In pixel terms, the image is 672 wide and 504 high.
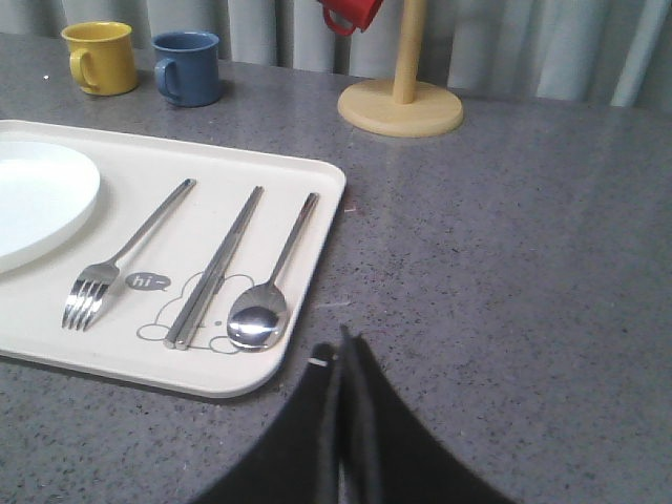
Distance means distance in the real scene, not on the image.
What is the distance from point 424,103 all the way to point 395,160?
12.8cm

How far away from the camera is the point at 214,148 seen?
0.499 m

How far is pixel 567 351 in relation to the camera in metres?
0.328

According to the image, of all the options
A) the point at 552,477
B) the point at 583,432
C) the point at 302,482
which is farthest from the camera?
the point at 583,432

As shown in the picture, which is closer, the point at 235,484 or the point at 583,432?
the point at 235,484

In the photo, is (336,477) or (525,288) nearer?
(336,477)

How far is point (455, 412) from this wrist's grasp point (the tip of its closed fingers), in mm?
196

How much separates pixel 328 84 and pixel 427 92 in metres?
0.133

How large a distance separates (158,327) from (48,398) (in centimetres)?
7.0

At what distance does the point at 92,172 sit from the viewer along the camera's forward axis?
43.5cm

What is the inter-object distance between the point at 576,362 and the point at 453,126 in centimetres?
33.1

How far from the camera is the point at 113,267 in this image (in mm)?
352

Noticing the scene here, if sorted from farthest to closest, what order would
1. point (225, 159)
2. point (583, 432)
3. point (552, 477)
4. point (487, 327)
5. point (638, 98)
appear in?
1. point (638, 98)
2. point (225, 159)
3. point (487, 327)
4. point (583, 432)
5. point (552, 477)

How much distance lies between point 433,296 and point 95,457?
22.6cm

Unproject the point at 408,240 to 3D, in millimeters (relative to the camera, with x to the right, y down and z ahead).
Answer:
(61, 1, 415)

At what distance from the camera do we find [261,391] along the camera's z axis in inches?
11.68

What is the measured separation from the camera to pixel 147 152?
1.664 feet

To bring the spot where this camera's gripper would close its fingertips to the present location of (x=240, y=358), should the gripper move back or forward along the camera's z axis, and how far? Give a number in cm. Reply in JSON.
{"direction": "forward", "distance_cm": 19.5}

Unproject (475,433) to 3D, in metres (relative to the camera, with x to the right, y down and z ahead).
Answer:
(0.077, 0.104, 0.280)

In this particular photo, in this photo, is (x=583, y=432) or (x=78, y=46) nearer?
(x=583, y=432)

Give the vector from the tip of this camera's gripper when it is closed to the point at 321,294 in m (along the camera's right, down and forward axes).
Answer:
(-0.011, 0.006, 0.245)

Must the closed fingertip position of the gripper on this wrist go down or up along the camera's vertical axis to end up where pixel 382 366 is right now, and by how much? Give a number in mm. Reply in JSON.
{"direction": "down", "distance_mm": 45}

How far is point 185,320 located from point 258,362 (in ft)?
0.191

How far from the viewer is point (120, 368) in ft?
0.987

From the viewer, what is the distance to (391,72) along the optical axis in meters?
0.711

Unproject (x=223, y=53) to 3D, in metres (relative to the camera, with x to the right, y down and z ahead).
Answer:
(-0.159, -0.270, 0.751)

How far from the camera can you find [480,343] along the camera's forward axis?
0.330 m
